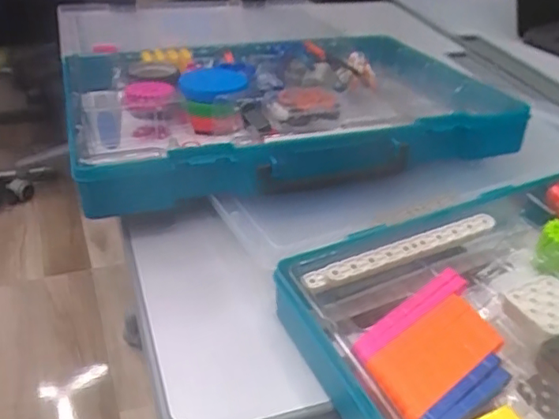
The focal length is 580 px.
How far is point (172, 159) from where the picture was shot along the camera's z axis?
38.5 cm

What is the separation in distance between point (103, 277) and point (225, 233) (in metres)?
0.985

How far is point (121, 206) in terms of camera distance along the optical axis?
1.249 ft

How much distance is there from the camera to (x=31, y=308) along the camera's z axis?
3.908 feet

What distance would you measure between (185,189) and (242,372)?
0.602 ft

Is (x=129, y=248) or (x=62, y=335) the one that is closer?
(x=129, y=248)

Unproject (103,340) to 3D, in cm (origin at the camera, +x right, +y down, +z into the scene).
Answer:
(-33.6, 25.0, 109.7)

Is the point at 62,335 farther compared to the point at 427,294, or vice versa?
the point at 62,335

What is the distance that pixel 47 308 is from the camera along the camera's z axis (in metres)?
1.217

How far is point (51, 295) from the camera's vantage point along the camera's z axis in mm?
1260

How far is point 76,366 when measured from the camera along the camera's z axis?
1.080 m

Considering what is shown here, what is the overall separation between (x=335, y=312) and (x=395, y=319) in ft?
0.196

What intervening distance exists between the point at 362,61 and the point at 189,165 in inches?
9.82

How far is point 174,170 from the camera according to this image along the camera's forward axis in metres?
0.385

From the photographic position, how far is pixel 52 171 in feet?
4.923

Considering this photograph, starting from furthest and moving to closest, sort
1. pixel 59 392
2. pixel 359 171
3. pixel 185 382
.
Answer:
pixel 59 392 > pixel 185 382 > pixel 359 171

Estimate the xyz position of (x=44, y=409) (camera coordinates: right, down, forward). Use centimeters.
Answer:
(-41.4, 35.3, 101.4)

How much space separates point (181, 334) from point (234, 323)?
4.4cm

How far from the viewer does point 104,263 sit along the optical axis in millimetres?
1320

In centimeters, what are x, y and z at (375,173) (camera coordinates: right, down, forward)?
(7.3, -2.7, 43.4)

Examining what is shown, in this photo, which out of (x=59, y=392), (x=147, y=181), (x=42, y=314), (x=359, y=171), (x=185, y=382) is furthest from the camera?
(x=42, y=314)

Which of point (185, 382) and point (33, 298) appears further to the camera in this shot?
point (33, 298)

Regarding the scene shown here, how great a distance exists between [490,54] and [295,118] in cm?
42.6
